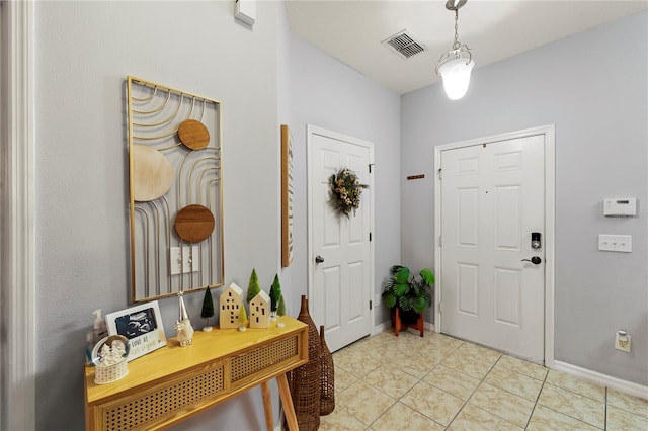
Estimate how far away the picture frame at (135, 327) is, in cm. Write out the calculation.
Edges: (106, 331), (160, 314)
Physical size ~ 20.9 cm
Apparent size = sqrt((160 - 106)**2 + (331 - 314)**2) = 57 px
Focal length ~ 280 px
Depth = focal length * physical size / apparent size = 280 * 20.9 / 57 = 102.7 cm
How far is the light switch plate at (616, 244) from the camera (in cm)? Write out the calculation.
Edges: (597, 242), (632, 244)
Physical size ~ 25.1 cm
Apparent size = sqrt((632 - 597)**2 + (244 - 242)**2) = 35 px
Depth = focal length * physical size / apparent size = 280 * 25.1 / 35 = 200.8 cm
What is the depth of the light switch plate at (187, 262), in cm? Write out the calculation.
Edges: (185, 245), (185, 274)
Physical size ~ 12.5 cm
Apparent size = 274 - 245 = 29 px
Depth = focal length * physical size / apparent size = 280 * 12.5 / 29 = 120.7 cm
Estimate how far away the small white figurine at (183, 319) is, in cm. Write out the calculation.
Edges: (178, 293), (189, 345)
Physical size ~ 21.0 cm
Apparent size = sqrt((189 - 178)**2 + (345 - 293)**2) = 53 px
Depth = focal length * physical size / apparent size = 280 * 21.0 / 53 = 110.9 cm
